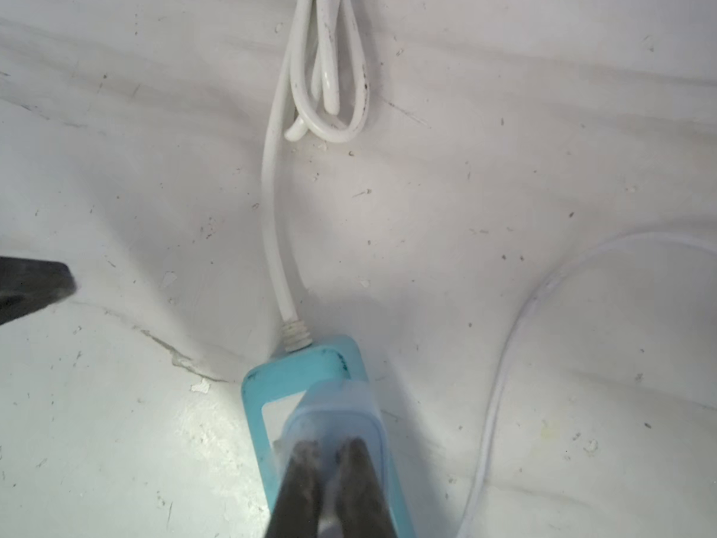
Q: Camera-to-spot at pixel (109, 382) range, in centimeters? Roughly is fine.
A: The range from the camera to the spot at pixel (109, 382) is 21cm.
Q: Is distance camera to the spot at pixel (587, 70) smaller than 10cm?
A: Nope.
Q: Say how much deeper the spot at pixel (61, 167) sits than the spot at pixel (564, 99). Report lengths in centimeters. Roughly is fine.
A: The spot at pixel (61, 167) is farther from the camera than the spot at pixel (564, 99) by 3cm.
Q: What is the distance between the camera and the spot at pixel (695, 328), in centimeters? Roughly is fine.
A: The scene depth at the spot at pixel (695, 328) is 18cm.
Q: How far does the spot at pixel (658, 217) lie from the point of view of this shot, in centimeters? Roughly is fine.
A: Along the camera's viewing axis, the spot at pixel (658, 217) is 18cm out.
Q: What is the direct line distance between the spot at pixel (61, 167) and the spot at pixel (109, 382), in centimeters? Roughly is fine.
A: The spot at pixel (61, 167) and the spot at pixel (109, 382) are 12cm apart.
Q: Can you tell how far the spot at pixel (56, 350) is from the camera, in centimeters? Roughly is fine.
A: The range from the camera to the spot at pixel (56, 350) is 21cm.
Q: How long would a straight line from the spot at pixel (658, 217) to the spot at pixel (587, 70) be, in centimeters? Roughly is fine.
A: The distance separating the spot at pixel (658, 217) and the spot at pixel (587, 70) is roughly 7cm.
